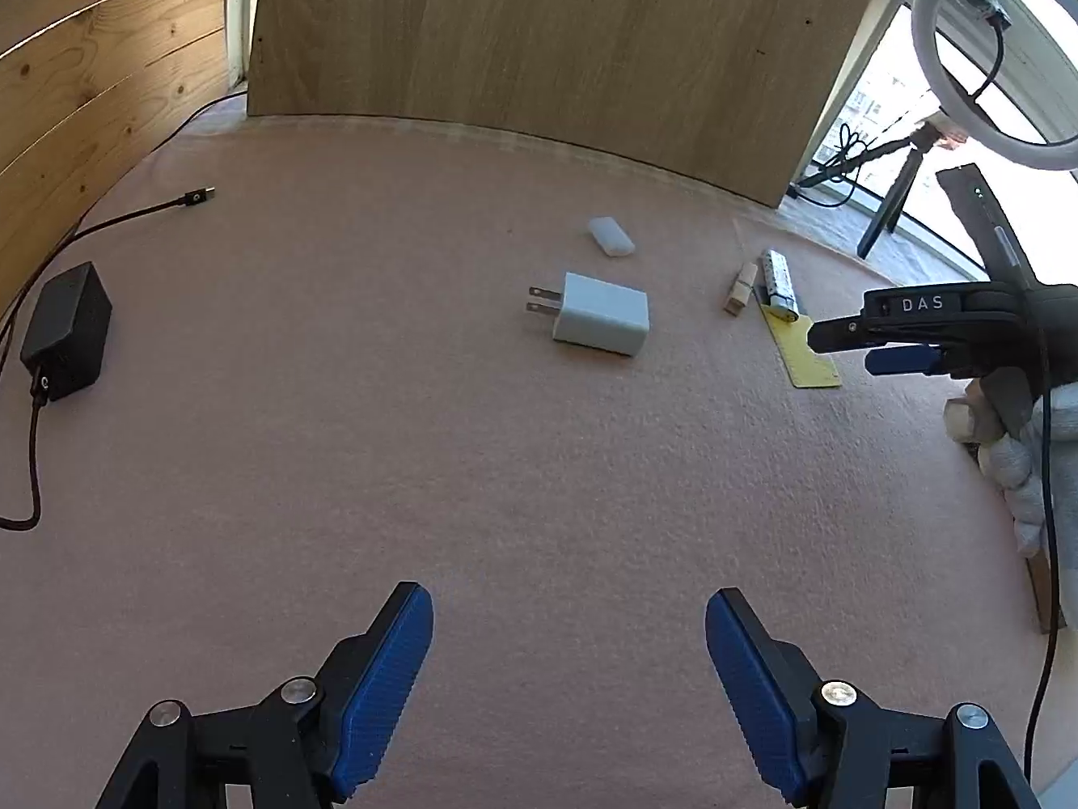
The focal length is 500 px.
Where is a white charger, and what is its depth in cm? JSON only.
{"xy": [596, 313], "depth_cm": 24.2}
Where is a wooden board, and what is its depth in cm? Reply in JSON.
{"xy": [677, 39], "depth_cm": 31.3}
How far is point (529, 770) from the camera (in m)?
0.15
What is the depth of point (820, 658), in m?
0.20
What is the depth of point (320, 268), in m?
0.24
